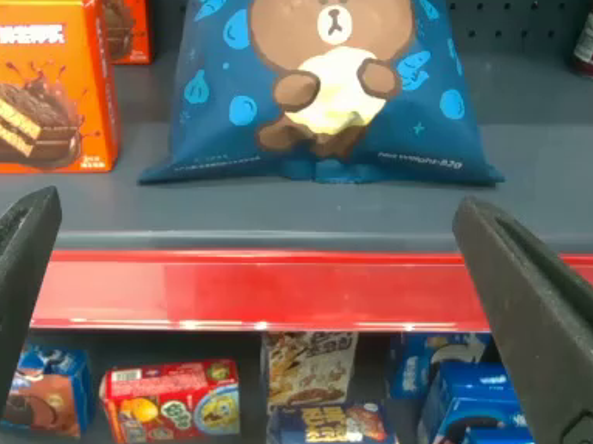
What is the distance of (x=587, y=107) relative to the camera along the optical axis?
1.343 feet

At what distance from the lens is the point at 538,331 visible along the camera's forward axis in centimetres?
10.1

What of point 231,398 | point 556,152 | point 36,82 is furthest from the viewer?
point 231,398

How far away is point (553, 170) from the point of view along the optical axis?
1.082 feet

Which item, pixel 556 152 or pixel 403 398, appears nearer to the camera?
pixel 556 152

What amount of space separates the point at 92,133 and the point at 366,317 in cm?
17.2

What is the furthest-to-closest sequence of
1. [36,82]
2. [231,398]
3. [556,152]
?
[231,398], [556,152], [36,82]

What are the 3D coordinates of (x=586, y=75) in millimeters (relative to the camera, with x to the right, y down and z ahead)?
(232, -120, 458)

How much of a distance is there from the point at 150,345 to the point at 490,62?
16.25 inches

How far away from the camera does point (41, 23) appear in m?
0.23

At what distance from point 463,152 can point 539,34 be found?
0.28 m

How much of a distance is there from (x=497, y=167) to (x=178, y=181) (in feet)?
0.63

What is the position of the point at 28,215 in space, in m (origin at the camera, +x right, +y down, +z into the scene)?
(-0.059, -0.001, 0.104)

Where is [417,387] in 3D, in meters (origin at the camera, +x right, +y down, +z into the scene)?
(0.125, 0.177, 0.556)

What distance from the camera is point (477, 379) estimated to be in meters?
0.49

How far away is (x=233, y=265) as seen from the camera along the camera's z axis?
0.23 m

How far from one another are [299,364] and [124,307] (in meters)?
0.29

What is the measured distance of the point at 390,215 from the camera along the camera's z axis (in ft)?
0.89

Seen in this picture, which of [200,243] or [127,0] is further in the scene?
[127,0]

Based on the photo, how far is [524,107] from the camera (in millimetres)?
401

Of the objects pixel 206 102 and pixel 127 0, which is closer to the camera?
pixel 206 102

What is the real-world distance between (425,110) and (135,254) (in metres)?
0.16

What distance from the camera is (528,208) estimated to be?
29.4 centimetres
